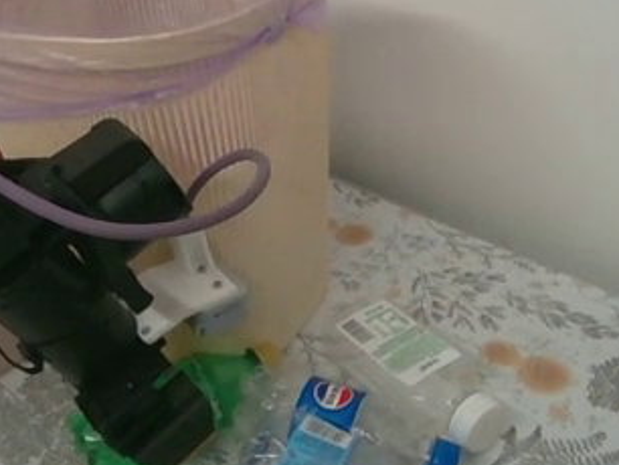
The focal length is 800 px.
- How far does the camera sit from point (154, 377)? (in inches) Reply in plain English.
- Looks like 19.5 inches.
- Estimate the camera's range to point (241, 417). (in inches) Reply in plain English.
- It's about 23.4 inches away.
- how much behind point (233, 300) is point (431, 302)
(in inches) Reply in plain English.
- Point (431, 302) is 7.6 inches farther back.
- Say the depth of point (150, 29). (in inches) Reply in plain English.
- That's 28.0 inches.
- what is distance between point (150, 29) and point (431, 302)
(in inches) Reply in plain English.
- Approximately 13.8 inches.
